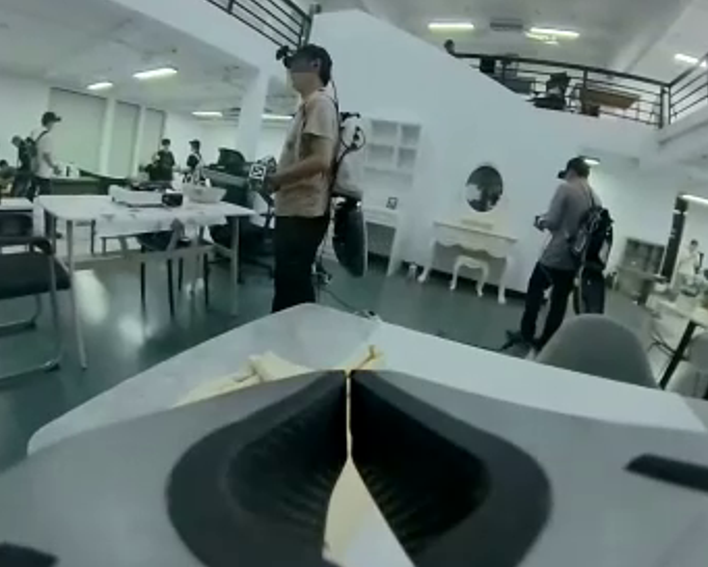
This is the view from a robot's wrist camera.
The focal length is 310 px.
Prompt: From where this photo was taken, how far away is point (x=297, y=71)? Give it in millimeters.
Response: 1330 mm from the camera.

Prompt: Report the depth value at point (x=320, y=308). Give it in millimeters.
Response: Roughly 799 mm from the viewpoint.

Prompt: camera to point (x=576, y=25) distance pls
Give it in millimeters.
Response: 5026 mm.

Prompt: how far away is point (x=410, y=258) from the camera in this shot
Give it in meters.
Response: It's 4.071 m away.

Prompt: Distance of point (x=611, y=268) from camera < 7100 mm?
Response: Yes

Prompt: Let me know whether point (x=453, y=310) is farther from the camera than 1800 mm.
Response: Yes

